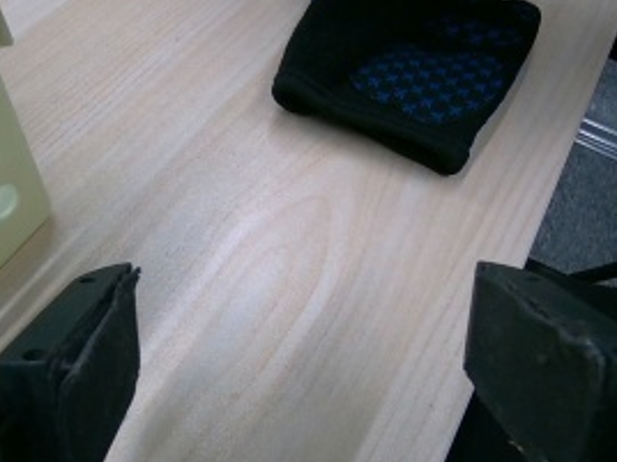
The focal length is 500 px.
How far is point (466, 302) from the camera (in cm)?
14.3
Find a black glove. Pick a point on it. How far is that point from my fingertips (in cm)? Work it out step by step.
Where the fingertips would meet: at (307, 290), depth ≈ 11.4 cm
Black glove: at (408, 49), depth ≈ 18.4 cm
Forward = object depth - fingertip depth = 18.4 - 11.4 = 7.0 cm
Right of the fingertips ≈ 4.3 cm
Down from the fingertips ≈ -8.4 cm
Total distance = sqrt(forward^2 + right^2 + down^2) = sqrt(7.0^2 + 4.3^2 + (-8.4)^2) = 11.7 cm
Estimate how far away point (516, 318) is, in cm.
7.9
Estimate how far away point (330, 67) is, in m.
0.17
